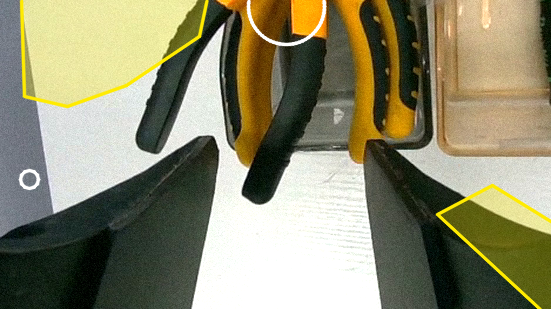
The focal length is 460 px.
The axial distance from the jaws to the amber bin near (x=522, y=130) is 18 mm.
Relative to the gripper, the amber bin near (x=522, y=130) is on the right.
